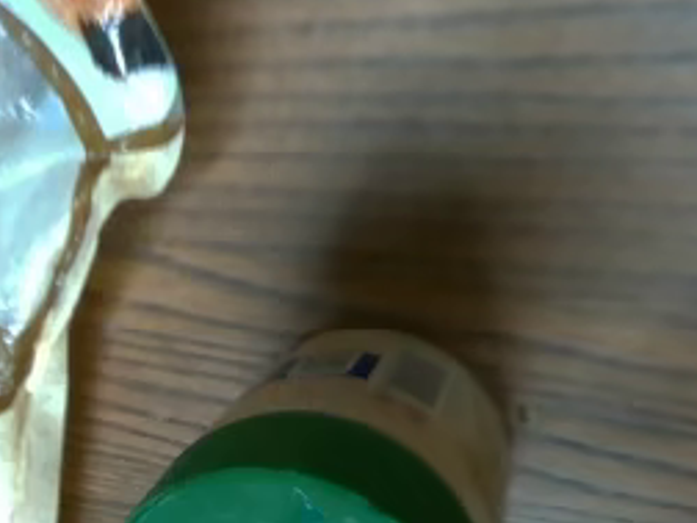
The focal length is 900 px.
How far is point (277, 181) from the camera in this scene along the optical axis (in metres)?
0.217

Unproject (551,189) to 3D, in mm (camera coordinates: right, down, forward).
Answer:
(46, -16, 203)

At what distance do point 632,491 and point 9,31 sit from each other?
173mm

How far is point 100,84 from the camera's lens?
0.191m

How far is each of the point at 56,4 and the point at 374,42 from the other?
6.9cm

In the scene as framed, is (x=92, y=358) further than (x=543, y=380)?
Yes

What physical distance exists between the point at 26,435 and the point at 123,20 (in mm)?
104

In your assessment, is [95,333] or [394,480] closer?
[394,480]

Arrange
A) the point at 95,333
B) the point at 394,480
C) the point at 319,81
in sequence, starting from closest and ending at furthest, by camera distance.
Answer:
the point at 394,480 → the point at 319,81 → the point at 95,333

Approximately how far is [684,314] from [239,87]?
0.116 meters

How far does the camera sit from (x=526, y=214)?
0.674 ft

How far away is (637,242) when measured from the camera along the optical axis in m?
0.201

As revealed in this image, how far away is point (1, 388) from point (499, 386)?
118 millimetres

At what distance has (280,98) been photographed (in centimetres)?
21.3

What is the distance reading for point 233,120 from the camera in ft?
0.711

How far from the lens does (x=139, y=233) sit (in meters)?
0.228

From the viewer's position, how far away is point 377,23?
0.673ft

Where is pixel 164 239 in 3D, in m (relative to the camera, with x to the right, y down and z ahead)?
(-0.046, -0.005, 0.227)

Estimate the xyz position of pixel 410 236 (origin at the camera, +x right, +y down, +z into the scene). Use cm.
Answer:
(1.5, -0.6, 21.2)

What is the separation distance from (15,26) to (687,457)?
177 millimetres

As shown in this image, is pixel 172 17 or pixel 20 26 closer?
pixel 20 26

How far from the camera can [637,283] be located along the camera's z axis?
0.203 m

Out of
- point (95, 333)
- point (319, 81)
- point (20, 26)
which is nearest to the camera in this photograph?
point (20, 26)
